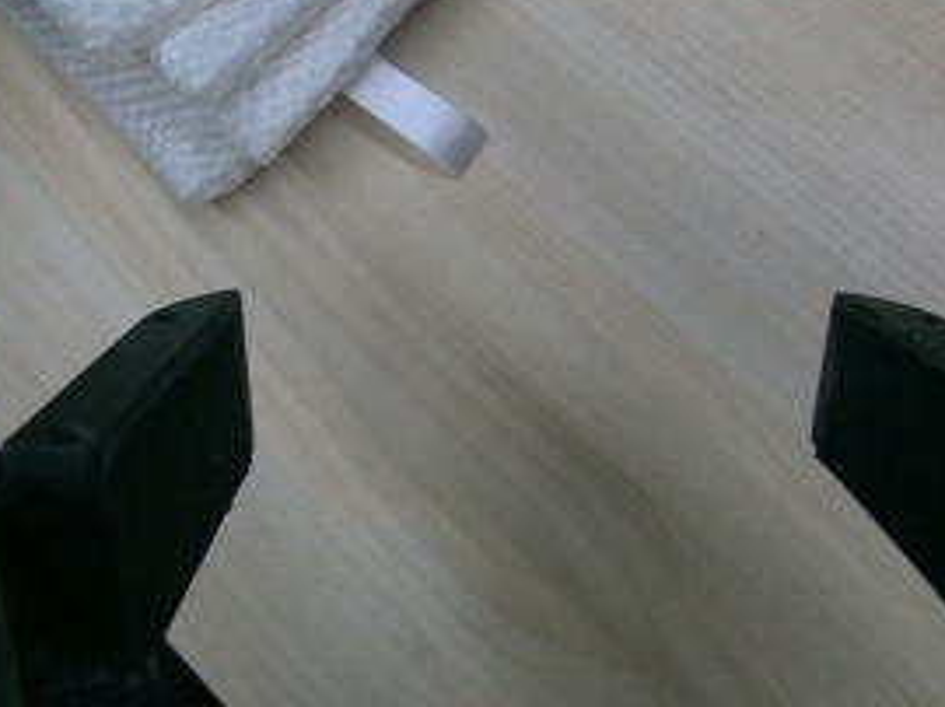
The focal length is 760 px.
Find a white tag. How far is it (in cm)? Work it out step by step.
Pixel: (418, 110)
Edges: (363, 73), (475, 157)
Size in pixels = sqrt((475 - 363)^2 + (157 - 73)^2) = 140 px
Actual size: about 2.7 cm
Distance = focal length * actual size / size in pixels = 760 * 2.7 / 140 = 14.7 cm
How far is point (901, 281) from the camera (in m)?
0.139
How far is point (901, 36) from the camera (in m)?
0.145
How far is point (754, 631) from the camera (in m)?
0.133
